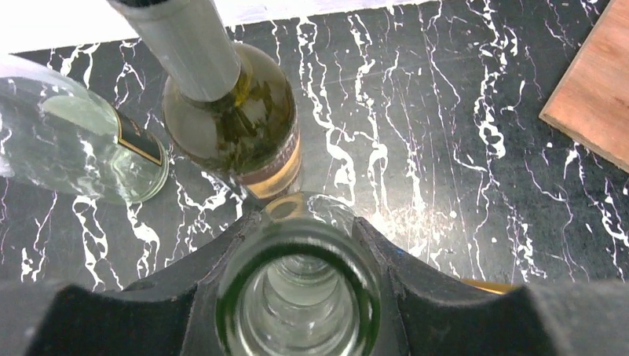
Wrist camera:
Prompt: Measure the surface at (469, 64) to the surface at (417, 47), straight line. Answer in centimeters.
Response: approx. 6 cm

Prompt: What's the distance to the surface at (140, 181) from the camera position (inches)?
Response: approx. 12 in

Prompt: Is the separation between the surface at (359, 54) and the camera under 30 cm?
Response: no

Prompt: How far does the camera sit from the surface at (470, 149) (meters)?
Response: approx. 0.37 m

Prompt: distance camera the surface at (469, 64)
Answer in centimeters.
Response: approx. 39 cm

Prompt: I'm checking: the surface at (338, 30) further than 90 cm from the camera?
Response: no

